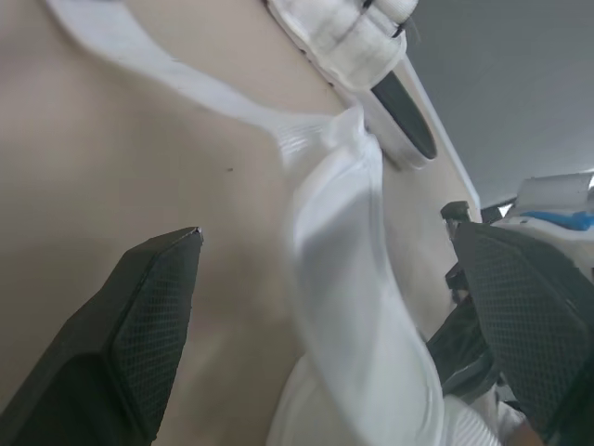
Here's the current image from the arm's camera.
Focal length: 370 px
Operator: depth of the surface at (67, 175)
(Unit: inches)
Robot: 3.9 in.
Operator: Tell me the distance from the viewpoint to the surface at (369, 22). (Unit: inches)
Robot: 9.6 in.
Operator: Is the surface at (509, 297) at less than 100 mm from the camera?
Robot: Yes.
